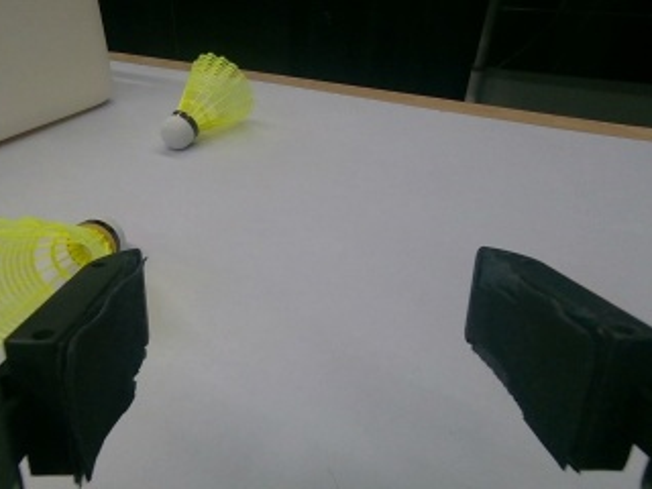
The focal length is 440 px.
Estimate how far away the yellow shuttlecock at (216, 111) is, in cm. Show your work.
True size ≈ 4.7 cm
Edges: (184, 96), (235, 121)
Size in pixels = √((235 − 184)² + (121 − 96)²) = 57 px
Depth = focal length × true size / size in pixels = 440 × 4.7 / 57 = 36.3 cm
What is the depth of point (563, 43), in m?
1.42
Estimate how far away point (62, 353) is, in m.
0.06
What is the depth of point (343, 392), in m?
0.17
